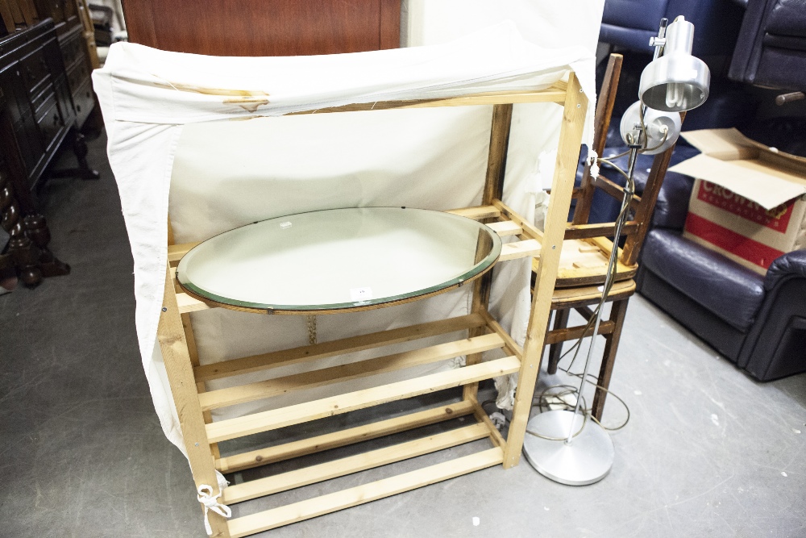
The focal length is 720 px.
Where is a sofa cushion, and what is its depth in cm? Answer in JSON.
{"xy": [705, 277], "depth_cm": 251.8}
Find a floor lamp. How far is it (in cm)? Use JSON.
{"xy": [646, 135], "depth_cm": 174.1}
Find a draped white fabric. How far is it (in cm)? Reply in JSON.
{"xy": [310, 164], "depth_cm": 192.4}
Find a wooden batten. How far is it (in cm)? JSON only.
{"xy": [549, 264], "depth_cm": 181.9}
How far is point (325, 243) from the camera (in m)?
1.867
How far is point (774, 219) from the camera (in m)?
2.377
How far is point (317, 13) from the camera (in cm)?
183.6
